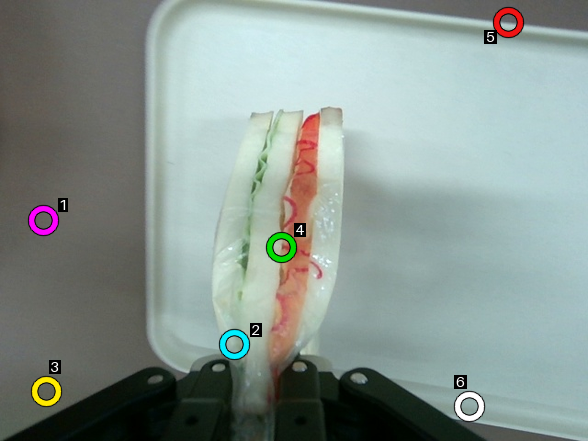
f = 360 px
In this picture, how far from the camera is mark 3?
31.8 cm, roughly.
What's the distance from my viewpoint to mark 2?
Somewhere near 11.9 cm.
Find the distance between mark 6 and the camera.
Approximately 27.8 cm.
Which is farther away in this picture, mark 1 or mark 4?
That's mark 1.
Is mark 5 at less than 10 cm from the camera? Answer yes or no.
No.
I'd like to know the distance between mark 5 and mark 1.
Around 33.7 cm.
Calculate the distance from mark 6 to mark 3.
I'd say 36.3 cm.
